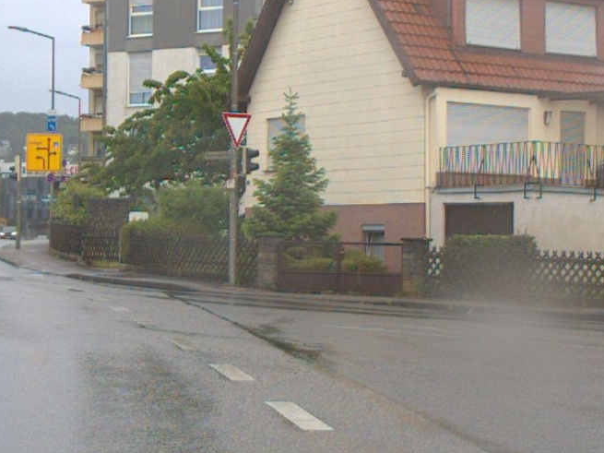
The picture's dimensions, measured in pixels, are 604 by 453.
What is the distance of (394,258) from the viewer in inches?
1343

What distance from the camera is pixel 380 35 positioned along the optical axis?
34.6 meters

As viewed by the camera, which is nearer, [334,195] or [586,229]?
[586,229]

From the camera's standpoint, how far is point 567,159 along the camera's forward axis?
116ft

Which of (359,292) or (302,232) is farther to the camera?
(302,232)

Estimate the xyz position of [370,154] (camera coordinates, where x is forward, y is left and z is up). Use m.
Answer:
(34.76, -1.56, 1.59)

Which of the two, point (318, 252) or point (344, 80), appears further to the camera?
point (344, 80)

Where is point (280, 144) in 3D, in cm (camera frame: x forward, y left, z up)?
(3268, 47, 171)

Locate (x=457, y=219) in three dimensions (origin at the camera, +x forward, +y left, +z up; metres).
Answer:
(32.75, -3.35, 0.16)

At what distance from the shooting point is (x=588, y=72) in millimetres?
36258

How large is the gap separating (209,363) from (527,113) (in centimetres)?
2082

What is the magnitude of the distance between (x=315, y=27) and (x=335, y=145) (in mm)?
2921

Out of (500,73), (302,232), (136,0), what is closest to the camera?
(302,232)

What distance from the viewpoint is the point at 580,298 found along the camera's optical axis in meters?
27.4

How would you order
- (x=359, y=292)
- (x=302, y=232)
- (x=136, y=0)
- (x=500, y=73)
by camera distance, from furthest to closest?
(x=136, y=0)
(x=500, y=73)
(x=302, y=232)
(x=359, y=292)

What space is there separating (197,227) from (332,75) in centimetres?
475

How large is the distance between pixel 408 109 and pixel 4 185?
102 feet

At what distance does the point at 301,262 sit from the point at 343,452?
21.4 metres

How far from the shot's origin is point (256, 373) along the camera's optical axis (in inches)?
577

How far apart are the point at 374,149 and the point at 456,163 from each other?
7.13 ft

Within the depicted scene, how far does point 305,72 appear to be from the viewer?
37038 mm

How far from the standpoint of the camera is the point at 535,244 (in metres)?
30.4

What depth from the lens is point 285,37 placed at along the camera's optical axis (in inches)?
1488
